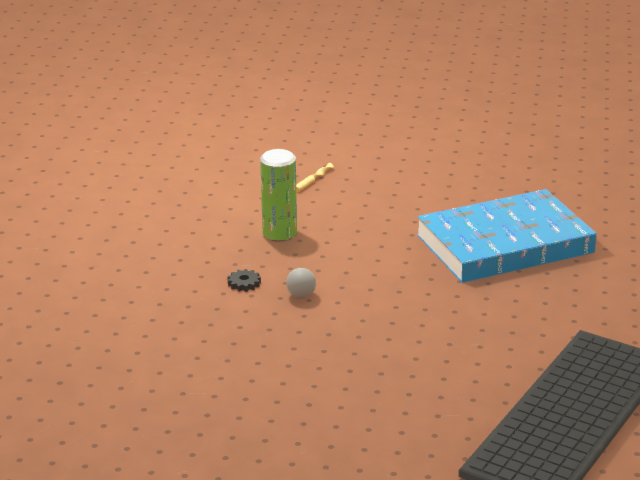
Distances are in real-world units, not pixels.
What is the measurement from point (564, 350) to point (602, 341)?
5.6cm

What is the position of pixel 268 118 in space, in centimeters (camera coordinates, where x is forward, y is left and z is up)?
(279.7, 9.0, 21.2)

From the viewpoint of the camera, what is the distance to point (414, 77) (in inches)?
115.87

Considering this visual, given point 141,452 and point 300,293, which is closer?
point 141,452

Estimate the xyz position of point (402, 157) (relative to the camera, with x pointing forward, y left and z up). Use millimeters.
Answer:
(2662, -137, 137)

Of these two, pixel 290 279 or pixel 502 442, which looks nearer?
pixel 502 442

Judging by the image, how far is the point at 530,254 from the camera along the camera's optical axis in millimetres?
2340

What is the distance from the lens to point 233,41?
309.7 cm

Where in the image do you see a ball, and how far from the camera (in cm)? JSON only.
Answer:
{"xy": [301, 282], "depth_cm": 225.5}

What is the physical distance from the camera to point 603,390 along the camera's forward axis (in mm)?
2053

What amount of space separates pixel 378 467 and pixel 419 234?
1.872 ft

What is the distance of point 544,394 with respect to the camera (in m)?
2.044

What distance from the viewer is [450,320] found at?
7.310ft

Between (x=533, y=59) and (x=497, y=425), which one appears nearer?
(x=497, y=425)

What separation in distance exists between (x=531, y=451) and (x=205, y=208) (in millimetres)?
783

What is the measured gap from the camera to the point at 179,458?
196.2cm

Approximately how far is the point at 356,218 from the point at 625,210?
1.381ft

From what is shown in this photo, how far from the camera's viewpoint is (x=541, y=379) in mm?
2078
